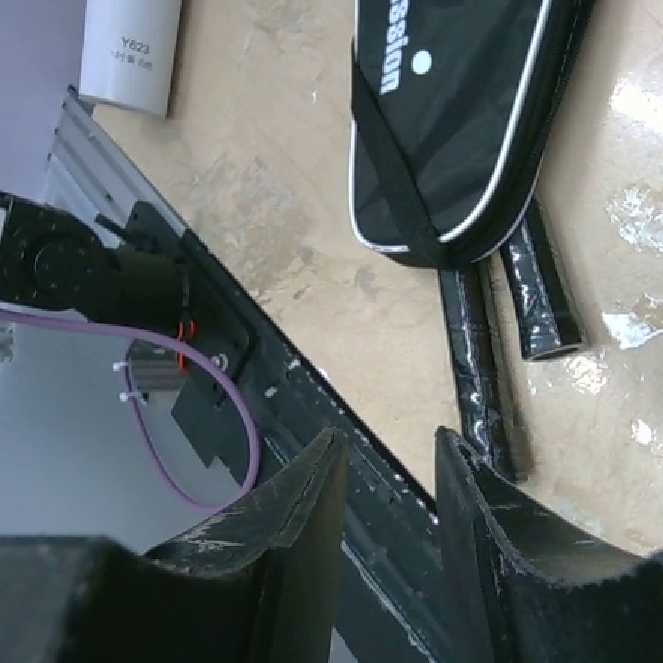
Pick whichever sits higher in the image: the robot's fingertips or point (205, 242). Point (205, 242)
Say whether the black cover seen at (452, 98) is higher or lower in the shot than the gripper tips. Higher
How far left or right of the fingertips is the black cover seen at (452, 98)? Right: 2.9 centimeters
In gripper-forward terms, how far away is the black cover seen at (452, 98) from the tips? 19.3 centimeters
